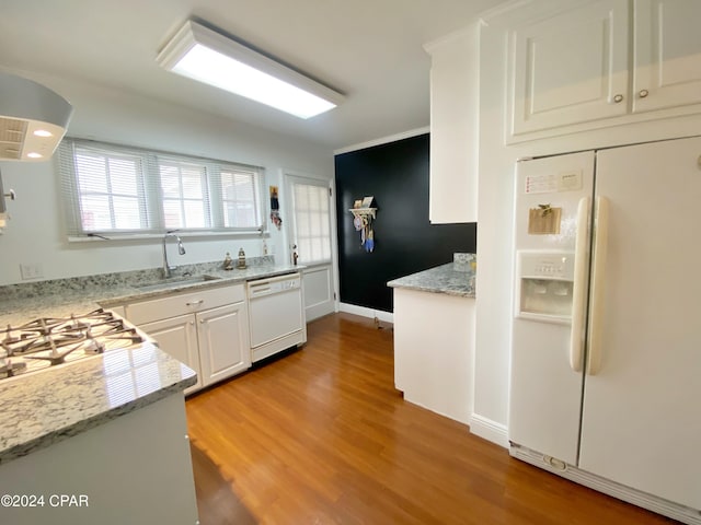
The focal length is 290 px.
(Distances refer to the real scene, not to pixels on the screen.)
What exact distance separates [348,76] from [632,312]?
2268 mm

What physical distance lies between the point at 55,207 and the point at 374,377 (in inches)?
110

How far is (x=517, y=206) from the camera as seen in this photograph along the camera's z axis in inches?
58.7

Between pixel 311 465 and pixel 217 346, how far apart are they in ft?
4.23

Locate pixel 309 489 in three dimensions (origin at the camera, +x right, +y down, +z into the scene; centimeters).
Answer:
(-21, 116, 149)

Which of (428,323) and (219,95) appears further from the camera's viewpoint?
(219,95)

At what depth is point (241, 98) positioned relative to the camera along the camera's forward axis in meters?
2.55

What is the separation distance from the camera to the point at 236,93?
221cm

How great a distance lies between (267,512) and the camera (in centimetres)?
137

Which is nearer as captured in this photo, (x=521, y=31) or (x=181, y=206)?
(x=521, y=31)

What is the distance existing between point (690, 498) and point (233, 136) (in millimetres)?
4063

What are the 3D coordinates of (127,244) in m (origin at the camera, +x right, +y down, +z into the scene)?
(-1.88, -0.15, 2.46)

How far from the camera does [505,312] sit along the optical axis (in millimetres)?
1649

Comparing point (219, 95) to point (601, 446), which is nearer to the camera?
point (601, 446)

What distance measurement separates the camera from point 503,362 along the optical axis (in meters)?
1.69

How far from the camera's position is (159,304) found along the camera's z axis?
2094 mm

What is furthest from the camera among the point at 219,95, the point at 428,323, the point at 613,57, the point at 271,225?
the point at 271,225

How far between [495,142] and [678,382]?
136 centimetres

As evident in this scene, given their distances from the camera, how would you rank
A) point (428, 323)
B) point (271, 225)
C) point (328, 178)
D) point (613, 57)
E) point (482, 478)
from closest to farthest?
1. point (613, 57)
2. point (482, 478)
3. point (428, 323)
4. point (271, 225)
5. point (328, 178)

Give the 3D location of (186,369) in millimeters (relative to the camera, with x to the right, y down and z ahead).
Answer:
(-523, 341, 928)

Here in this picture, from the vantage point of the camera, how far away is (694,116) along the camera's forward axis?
1161mm

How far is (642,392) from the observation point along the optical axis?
4.26 ft

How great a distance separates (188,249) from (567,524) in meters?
3.24
